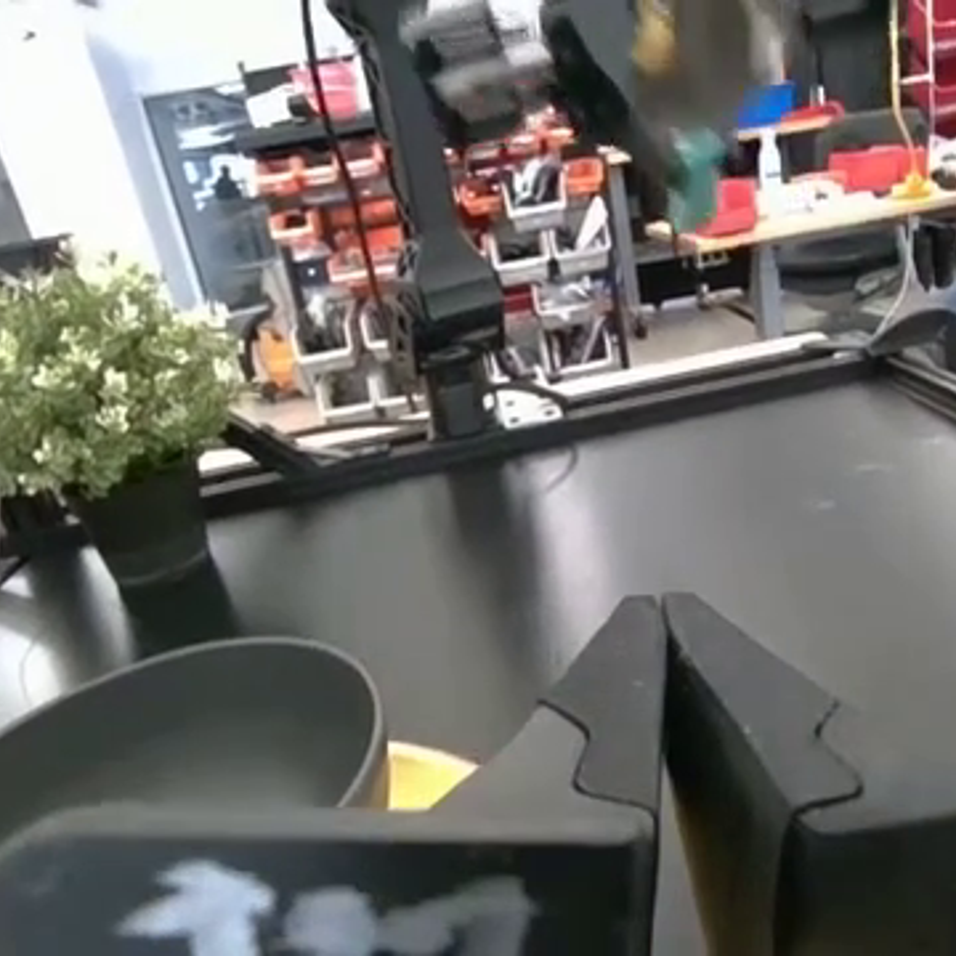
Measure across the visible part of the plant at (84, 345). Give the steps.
Actual size ≈ 14.4 cm
Edges: (84, 256), (84, 497)
Size in the image = 497 - 256 = 241 px
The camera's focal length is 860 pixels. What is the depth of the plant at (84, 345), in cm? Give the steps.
Distance from the camera = focal length · actual size / size in the image = 860 · 14.4 / 241 = 51.4 cm
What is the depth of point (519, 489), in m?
0.622
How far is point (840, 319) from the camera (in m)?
3.013
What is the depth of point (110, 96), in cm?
420.2
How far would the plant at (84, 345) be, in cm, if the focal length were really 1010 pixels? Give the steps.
Distance from the camera = focal length · actual size / size in the image = 1010 · 14.4 / 241 = 60.3 cm
